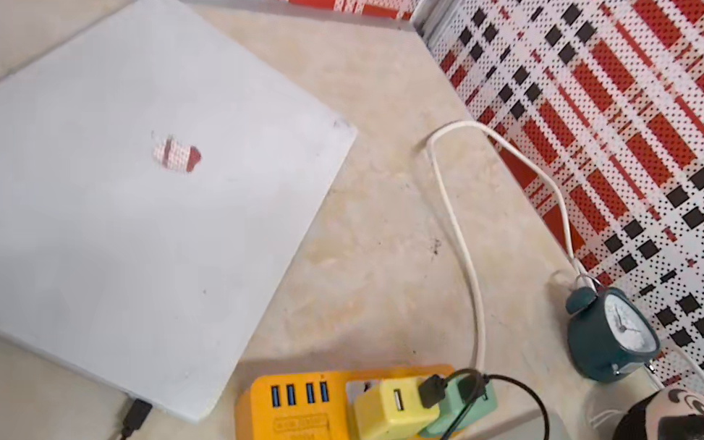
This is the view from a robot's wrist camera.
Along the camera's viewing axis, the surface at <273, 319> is 36.5 centimetres out.
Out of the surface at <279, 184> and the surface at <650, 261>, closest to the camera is the surface at <279, 184>.
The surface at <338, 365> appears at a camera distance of 36.6 centimetres.
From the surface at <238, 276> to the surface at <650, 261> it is 50.7 centimetres.
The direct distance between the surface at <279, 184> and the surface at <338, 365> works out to 14.6 centimetres.
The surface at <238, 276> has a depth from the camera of 35.5 centimetres.
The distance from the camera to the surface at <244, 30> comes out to 52.7 centimetres.
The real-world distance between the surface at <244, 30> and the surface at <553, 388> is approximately 45.7 centimetres.
